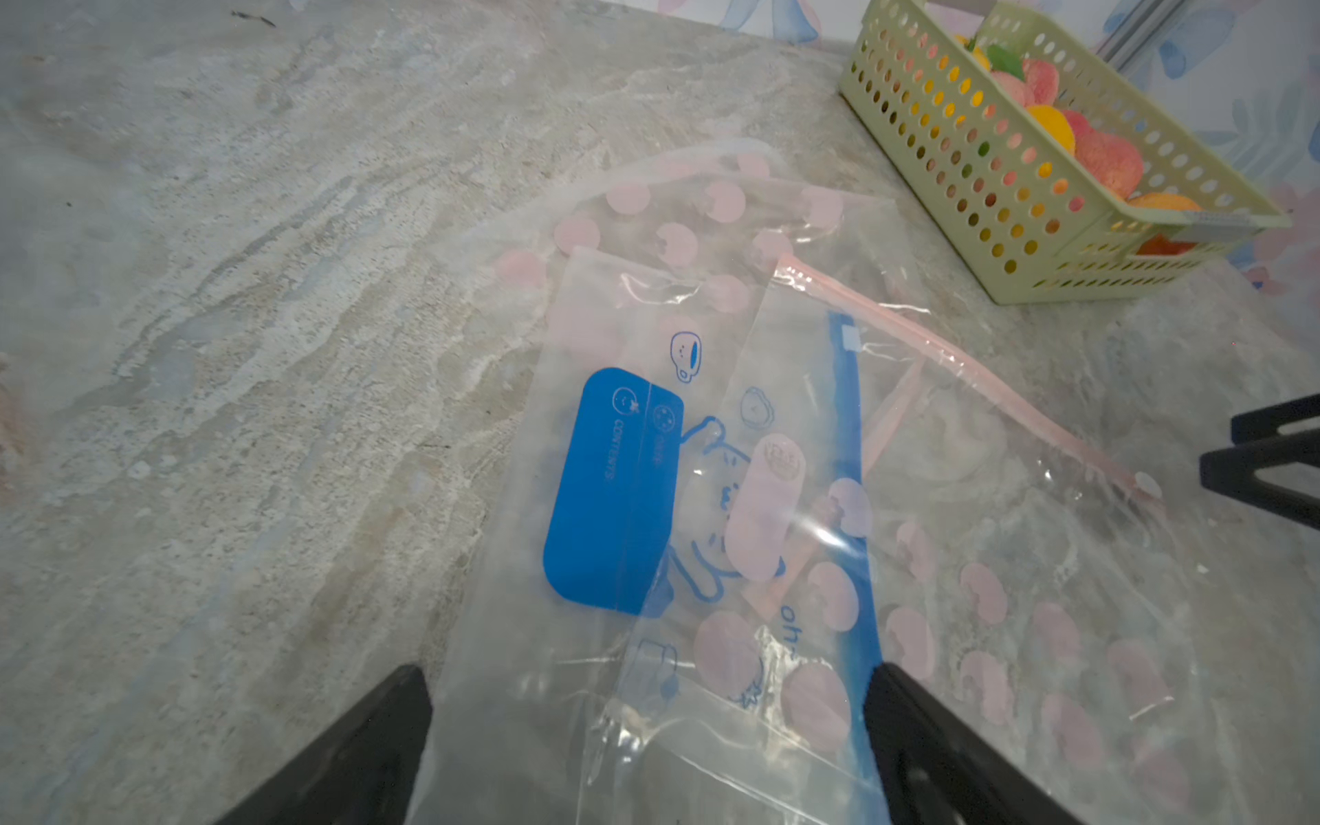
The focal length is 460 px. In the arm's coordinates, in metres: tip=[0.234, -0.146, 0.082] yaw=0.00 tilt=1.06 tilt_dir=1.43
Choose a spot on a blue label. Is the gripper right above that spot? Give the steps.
Blue label: pixel (613, 493)
Spot straight below the gripper: (598, 703)
Gap right in the image ≈ 0.001 m
Gap up in the image ≈ 0.066 m
Image right, in the arm's axes = (cos(yaw), sin(yaw)) = (cos(0.00), sin(0.00)) = (1.000, 0.000)
Image up, in the arm's axes = (-sin(yaw), cos(yaw)) = (0.000, 1.000)
Move = gap right × image right + gap up × image up = 0.001 × (1.000, 0.000) + 0.066 × (0.000, 1.000) = (0.001, 0.066) m
Target = tip + move = (0.234, -0.146) + (0.001, 0.066) = (0.235, -0.080) m
Distance to move = √(0.001² + 0.066²) = 0.066 m
Lined up (within 0.02 m)? 0.066 ≥ 0.02, so no
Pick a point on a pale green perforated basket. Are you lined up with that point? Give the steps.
Pale green perforated basket: pixel (950, 149)
Spot straight below the gripper: (598, 703)
Gap right in the image ≈ 0.242 m
Gap up in the image ≈ 0.338 m
Image right, in the arm's axes = (cos(yaw), sin(yaw)) = (cos(0.00), sin(0.00)) = (1.000, 0.000)
Image up, in the arm's axes = (-sin(yaw), cos(yaw)) = (0.000, 1.000)
Move = gap right × image right + gap up × image up = 0.242 × (1.000, 0.000) + 0.338 × (0.000, 1.000) = (0.242, 0.338) m
Target = tip + move = (0.234, -0.146) + (0.242, 0.338) = (0.476, 0.192) m
Distance to move = √(0.242² + 0.338²) = 0.416 m
Lined up (within 0.02 m)? 0.416 ≥ 0.02, so no
